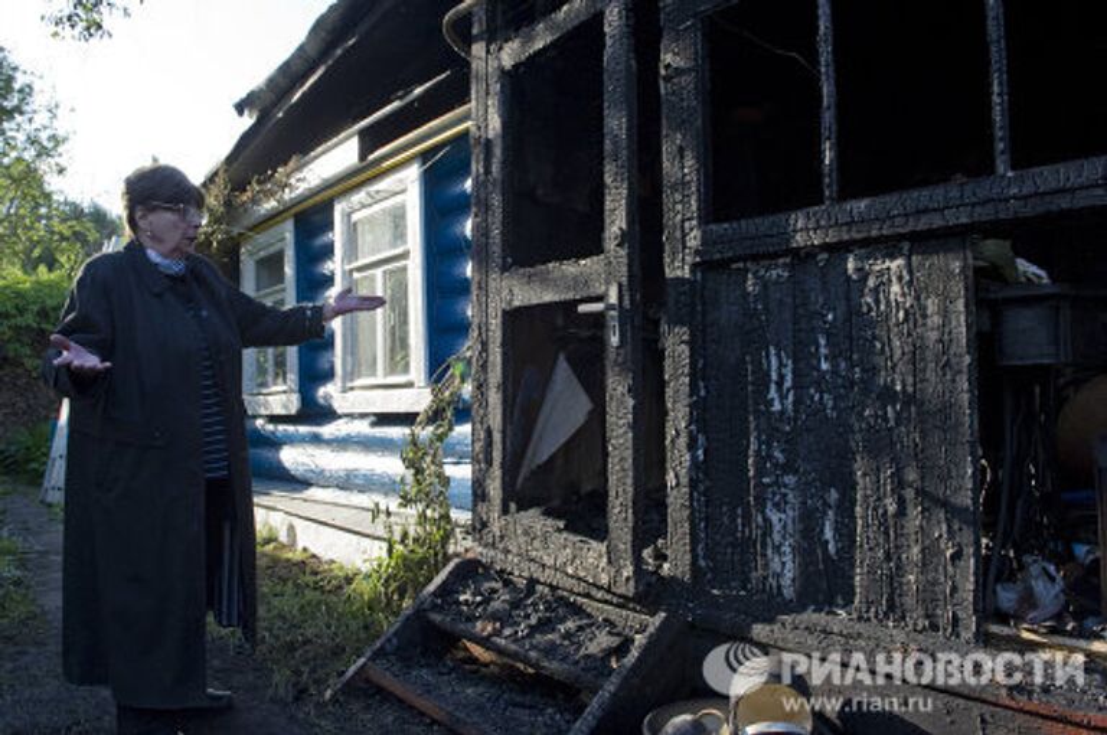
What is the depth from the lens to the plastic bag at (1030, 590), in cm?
216.8
